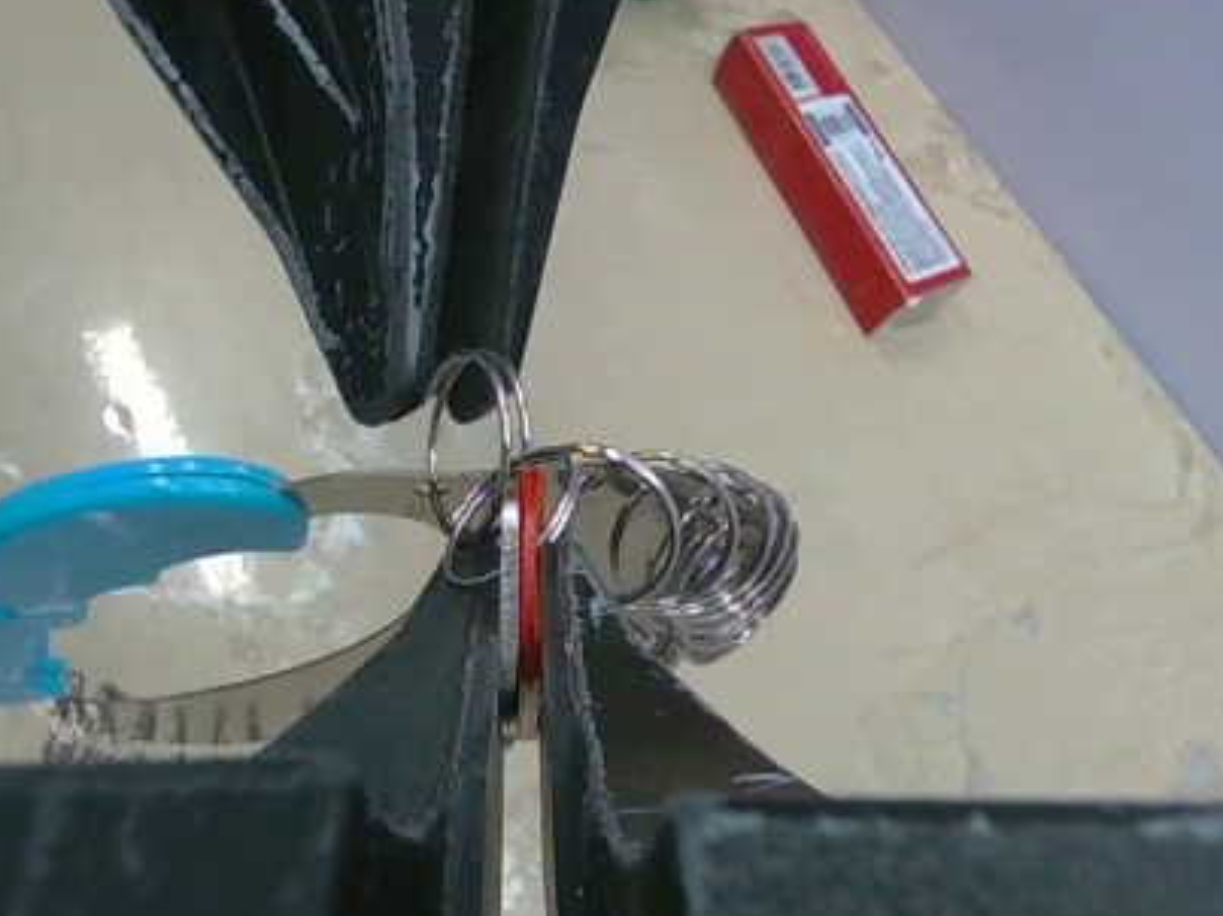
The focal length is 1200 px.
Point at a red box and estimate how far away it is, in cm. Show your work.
Location: (869, 225)
Endpoints: (786, 199), (882, 140)
Size in pixels = √((882 - 786)² + (199 - 140)²) = 113 px
Physical size ≈ 6.1 cm
Distance = focal length · physical size / size in pixels = 1200 · 6.1 / 113 = 64.8 cm
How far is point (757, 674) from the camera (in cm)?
55.2
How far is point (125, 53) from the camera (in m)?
0.617
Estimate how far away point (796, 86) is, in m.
0.667
